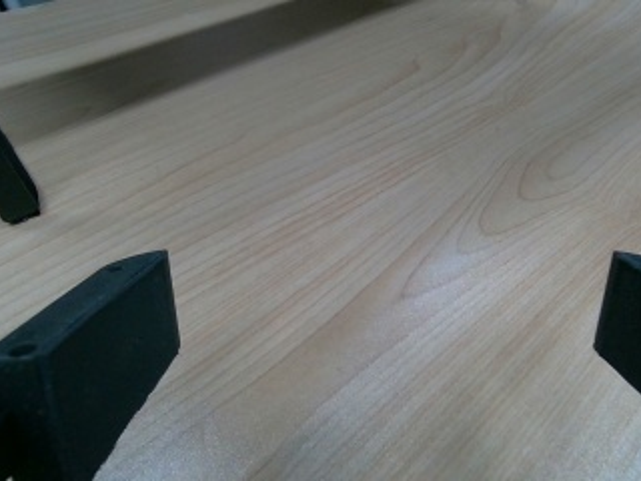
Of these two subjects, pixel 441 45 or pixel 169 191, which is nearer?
pixel 169 191

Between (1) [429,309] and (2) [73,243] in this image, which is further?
(2) [73,243]

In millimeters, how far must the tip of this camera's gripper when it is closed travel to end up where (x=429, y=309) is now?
42

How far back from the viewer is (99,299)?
0.228 ft

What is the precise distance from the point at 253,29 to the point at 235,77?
100 millimetres

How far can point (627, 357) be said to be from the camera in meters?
0.079

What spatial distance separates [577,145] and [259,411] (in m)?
0.199

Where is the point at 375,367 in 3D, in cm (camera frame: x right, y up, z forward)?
(1.7, -3.8, 13.0)

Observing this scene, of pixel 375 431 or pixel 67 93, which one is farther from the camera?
pixel 67 93

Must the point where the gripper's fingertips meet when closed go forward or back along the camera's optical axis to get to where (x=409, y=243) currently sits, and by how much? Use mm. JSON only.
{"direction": "forward", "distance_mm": 55}

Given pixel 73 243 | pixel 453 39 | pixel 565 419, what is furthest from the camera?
pixel 453 39

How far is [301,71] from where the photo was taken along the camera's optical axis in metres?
0.294

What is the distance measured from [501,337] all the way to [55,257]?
165mm

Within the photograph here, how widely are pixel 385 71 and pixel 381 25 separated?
0.325 feet

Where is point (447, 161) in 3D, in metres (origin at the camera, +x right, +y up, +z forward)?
(0.062, 0.038, 0.208)

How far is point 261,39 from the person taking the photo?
34.4cm

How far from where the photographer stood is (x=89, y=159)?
0.222m

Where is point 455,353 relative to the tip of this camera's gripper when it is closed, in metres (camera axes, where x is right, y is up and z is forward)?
(0.027, -0.027, 0.019)

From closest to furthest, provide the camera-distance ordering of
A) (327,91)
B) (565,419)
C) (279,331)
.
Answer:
(565,419)
(279,331)
(327,91)

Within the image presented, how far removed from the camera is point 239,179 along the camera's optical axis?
0.204m

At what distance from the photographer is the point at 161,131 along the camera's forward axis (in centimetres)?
24.1

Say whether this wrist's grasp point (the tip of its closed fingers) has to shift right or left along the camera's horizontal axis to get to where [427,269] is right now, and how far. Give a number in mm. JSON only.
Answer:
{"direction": "right", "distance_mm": 24}

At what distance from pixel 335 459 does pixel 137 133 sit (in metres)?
0.202

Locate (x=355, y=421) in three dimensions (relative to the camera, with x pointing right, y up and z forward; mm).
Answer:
(10, -50, 119)

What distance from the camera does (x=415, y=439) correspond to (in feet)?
0.374

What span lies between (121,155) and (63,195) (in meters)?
0.036

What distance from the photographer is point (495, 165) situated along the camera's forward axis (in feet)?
0.669
